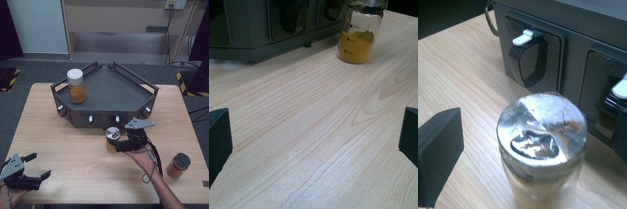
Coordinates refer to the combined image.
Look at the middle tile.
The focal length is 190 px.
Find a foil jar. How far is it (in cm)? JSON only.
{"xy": [360, 32], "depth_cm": 29.9}
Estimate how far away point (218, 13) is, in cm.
24.9
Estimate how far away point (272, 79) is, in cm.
28.4
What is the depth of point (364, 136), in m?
0.202
